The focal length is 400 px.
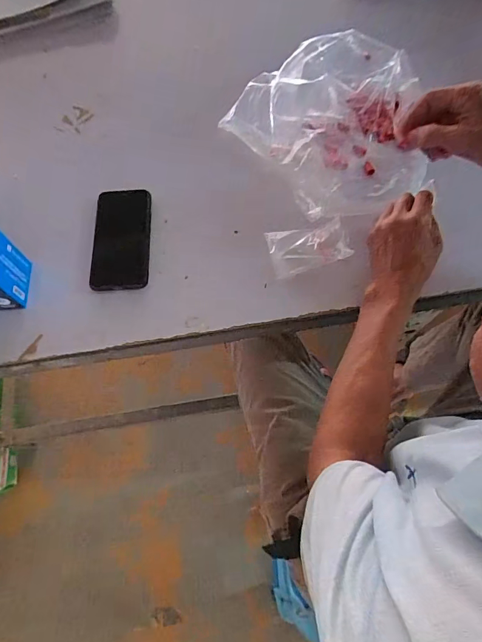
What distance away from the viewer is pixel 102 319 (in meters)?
0.520

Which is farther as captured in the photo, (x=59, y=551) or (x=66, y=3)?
(x=59, y=551)

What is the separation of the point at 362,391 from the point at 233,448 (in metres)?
0.837

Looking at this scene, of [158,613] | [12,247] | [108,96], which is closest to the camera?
[12,247]

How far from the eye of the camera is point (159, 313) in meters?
0.523

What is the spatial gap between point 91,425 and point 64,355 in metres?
0.647

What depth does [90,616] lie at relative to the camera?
1.075 m

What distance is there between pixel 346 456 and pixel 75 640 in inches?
43.92

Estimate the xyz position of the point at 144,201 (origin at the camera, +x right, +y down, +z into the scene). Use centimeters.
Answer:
(-14.2, -17.6, 58.9)

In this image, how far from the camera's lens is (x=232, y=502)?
1.159 metres

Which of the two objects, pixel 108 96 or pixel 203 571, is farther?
pixel 203 571

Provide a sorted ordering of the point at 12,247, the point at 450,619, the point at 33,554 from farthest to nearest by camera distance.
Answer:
1. the point at 33,554
2. the point at 12,247
3. the point at 450,619

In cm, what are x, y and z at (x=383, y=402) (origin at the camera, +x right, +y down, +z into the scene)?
(15.3, 8.7, 42.9)

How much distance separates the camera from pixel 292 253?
548mm

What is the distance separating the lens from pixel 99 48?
83.4 cm

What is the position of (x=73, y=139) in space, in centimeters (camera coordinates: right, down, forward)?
(-28.1, -30.5, 67.3)

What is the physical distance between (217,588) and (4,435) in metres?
0.698

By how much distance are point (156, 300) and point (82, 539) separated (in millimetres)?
1030

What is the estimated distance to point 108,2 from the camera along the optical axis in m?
0.775

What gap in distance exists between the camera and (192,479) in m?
1.190

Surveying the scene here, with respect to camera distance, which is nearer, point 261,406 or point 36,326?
point 36,326

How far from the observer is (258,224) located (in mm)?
571

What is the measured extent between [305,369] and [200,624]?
0.844 metres
